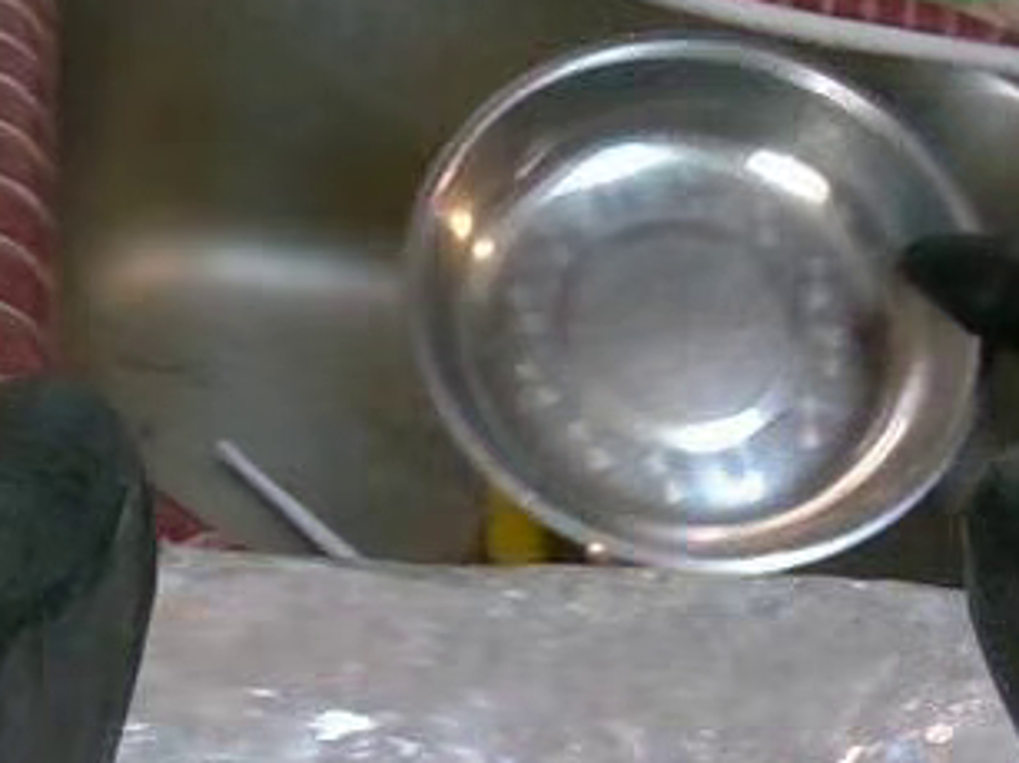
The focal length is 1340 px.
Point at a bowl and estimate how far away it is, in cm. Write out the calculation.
Pixel: (678, 346)
Opposite edges: (413, 303), (927, 303)
Size in the image = 927 - 413 = 514 px
True size ≈ 14.1 cm
Depth = focal length * true size / size in the image = 1340 * 14.1 / 514 = 36.8 cm
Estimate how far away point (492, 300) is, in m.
0.355
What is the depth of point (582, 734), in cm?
14.8
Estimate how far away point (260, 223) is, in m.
0.475
